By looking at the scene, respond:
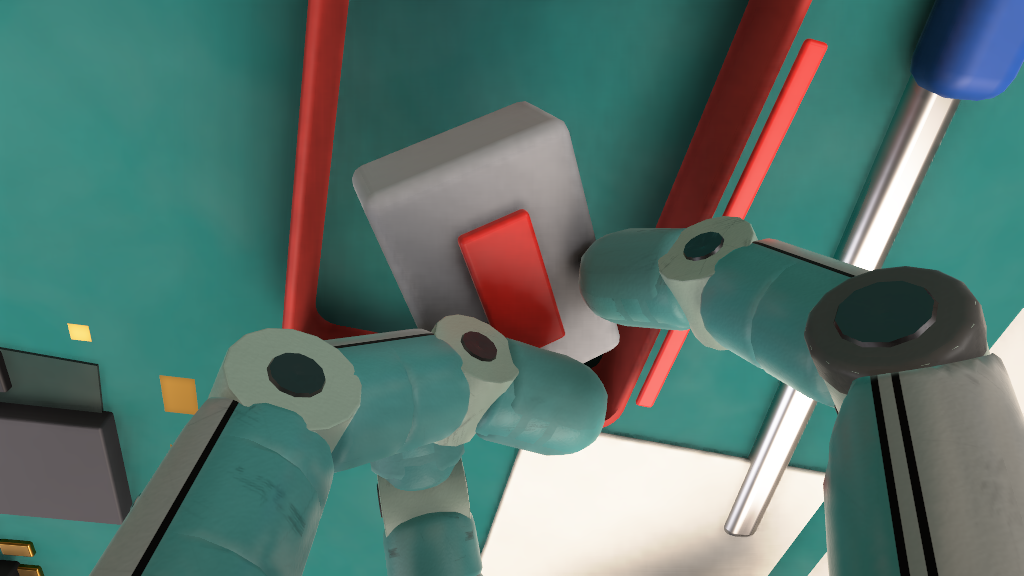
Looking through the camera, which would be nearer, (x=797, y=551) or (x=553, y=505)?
(x=553, y=505)

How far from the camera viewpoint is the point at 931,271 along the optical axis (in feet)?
0.247

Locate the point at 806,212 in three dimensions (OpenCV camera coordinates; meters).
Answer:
(0.084, -0.021, 0.184)

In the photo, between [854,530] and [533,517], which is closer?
[854,530]

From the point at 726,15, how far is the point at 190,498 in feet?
0.497

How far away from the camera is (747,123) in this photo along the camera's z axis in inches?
5.72

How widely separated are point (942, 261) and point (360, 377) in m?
0.184

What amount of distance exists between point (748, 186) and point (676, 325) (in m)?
0.050

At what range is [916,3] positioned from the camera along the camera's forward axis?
0.155 metres

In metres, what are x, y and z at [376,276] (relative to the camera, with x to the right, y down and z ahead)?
(-0.041, -0.003, 0.193)

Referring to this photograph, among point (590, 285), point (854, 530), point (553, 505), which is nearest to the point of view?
point (854, 530)

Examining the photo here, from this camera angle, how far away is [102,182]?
0.578 feet

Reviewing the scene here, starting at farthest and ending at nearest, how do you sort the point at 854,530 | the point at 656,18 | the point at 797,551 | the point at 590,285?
the point at 797,551 > the point at 656,18 > the point at 590,285 > the point at 854,530

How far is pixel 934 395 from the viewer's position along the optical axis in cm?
6.3

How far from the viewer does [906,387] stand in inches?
2.57

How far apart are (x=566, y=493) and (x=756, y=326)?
0.169m

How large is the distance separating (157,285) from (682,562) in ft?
0.725

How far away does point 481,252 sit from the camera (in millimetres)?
118

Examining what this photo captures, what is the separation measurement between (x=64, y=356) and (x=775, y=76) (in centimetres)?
22.3

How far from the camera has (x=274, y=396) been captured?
0.077 m

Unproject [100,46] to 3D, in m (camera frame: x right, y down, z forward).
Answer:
(-0.100, -0.059, 0.158)

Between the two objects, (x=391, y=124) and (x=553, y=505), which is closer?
(x=391, y=124)

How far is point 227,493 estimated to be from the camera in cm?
6.4
